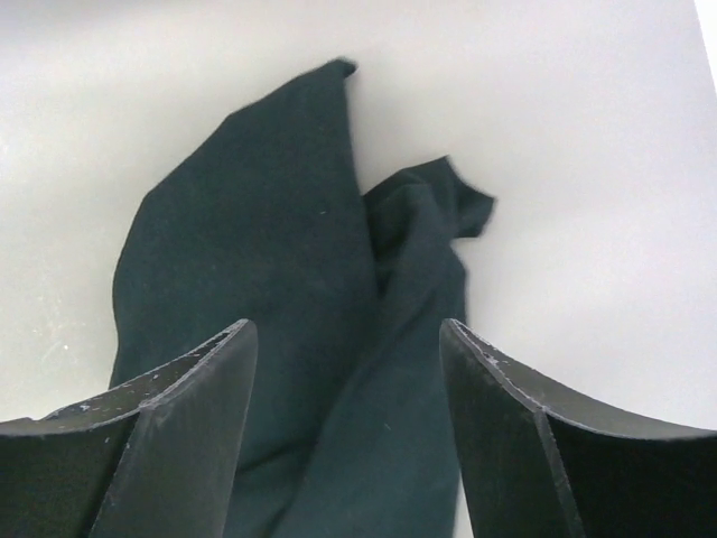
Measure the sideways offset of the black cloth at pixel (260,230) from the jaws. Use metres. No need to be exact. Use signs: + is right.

-0.04

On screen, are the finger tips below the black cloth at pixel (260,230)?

yes

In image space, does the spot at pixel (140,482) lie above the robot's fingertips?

no

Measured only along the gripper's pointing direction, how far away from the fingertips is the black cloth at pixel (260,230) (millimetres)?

70

